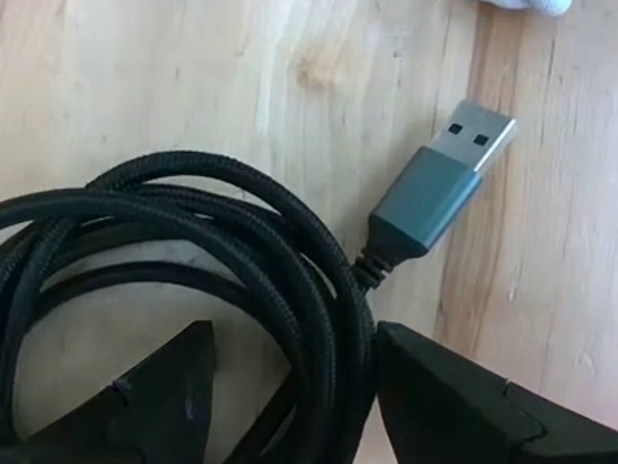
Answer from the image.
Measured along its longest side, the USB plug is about 4.3 cm.
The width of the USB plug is 1.4 cm.
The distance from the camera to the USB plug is 10.1 cm.
